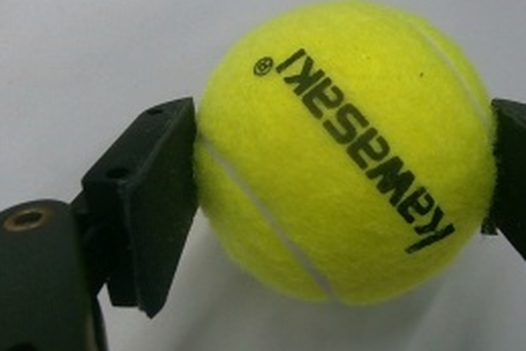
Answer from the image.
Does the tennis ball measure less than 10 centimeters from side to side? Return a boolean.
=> True
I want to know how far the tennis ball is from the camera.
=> 7.8 centimeters
